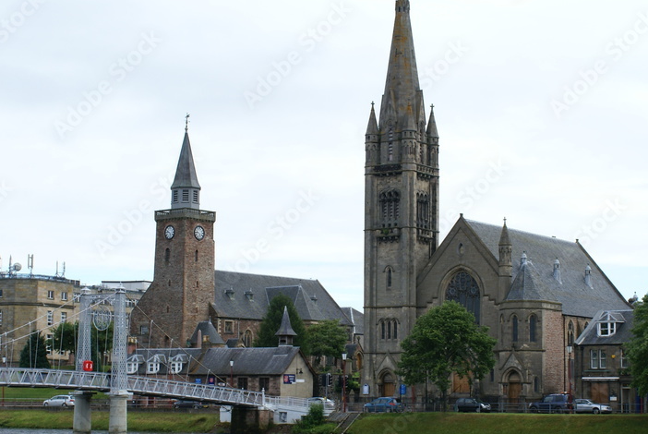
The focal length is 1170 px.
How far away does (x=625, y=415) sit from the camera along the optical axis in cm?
7686

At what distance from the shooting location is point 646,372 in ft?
239

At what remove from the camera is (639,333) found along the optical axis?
75158 mm

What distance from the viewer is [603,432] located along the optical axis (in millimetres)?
75449

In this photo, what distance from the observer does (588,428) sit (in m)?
76.3
